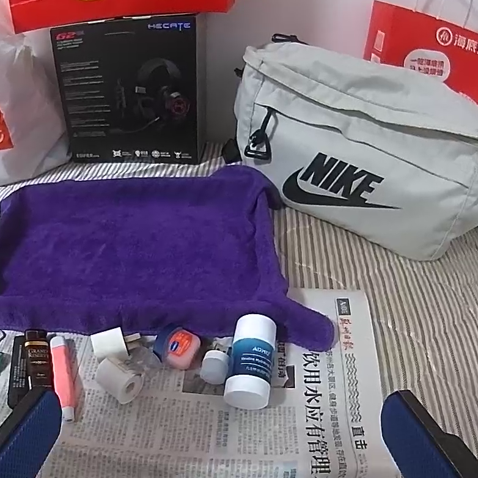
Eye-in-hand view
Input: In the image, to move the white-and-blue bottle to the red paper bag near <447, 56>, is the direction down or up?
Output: up
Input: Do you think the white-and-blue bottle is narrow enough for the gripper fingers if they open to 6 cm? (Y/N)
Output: Y.
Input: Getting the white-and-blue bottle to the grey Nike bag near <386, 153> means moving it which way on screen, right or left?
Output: right
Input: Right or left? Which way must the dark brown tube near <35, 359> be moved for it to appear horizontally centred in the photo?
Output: right
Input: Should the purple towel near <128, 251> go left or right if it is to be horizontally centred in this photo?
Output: right
